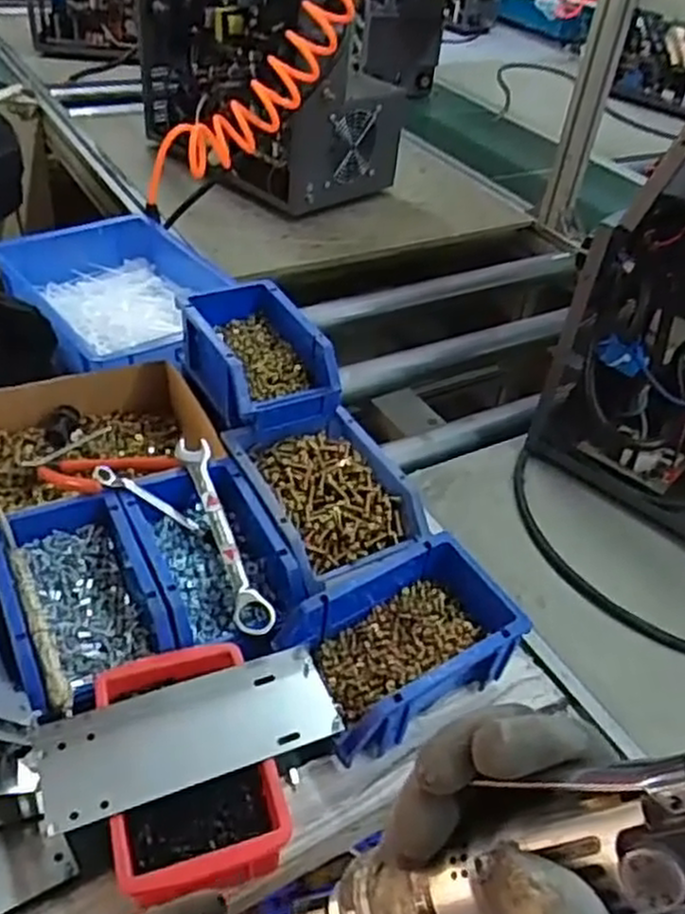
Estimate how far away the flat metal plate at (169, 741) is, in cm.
47.9
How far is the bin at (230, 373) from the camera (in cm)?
72.5
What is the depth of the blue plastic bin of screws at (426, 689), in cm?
55.8
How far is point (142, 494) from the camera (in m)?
0.613
